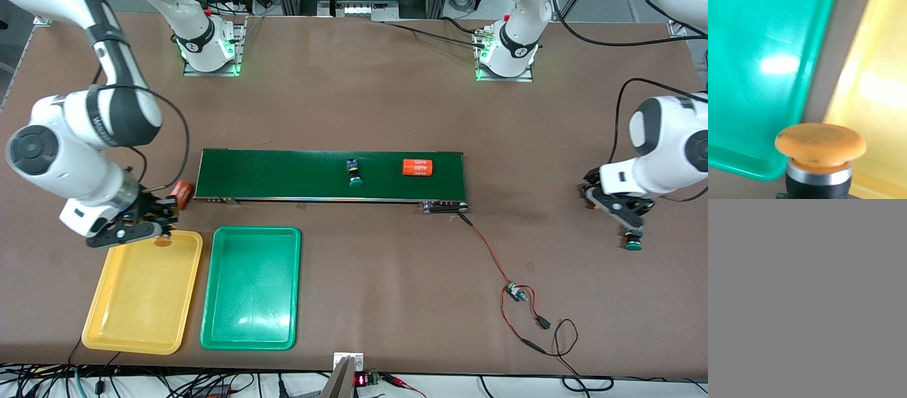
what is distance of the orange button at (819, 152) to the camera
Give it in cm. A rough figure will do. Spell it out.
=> twelve centimetres
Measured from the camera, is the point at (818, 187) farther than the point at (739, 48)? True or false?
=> false
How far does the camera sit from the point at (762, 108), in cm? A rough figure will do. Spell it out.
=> thirty-eight centimetres
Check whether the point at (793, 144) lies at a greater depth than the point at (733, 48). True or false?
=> false
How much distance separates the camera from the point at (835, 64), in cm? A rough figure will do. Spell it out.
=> thirty-seven centimetres
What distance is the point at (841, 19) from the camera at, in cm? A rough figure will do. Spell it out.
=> thirty-seven centimetres
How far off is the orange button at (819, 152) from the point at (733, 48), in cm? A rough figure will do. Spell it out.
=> twenty-nine centimetres
